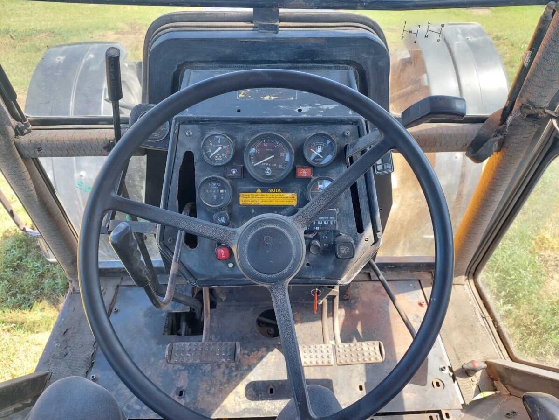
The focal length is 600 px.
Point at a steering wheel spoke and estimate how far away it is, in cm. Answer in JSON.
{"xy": [175, 220], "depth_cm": 82.4}
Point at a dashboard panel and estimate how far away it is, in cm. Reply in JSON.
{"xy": [249, 142], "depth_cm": 96.4}
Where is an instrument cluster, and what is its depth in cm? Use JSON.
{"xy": [264, 163], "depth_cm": 96.2}
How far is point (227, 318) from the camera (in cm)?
122.9
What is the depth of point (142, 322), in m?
1.257
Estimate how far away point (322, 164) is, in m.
0.970
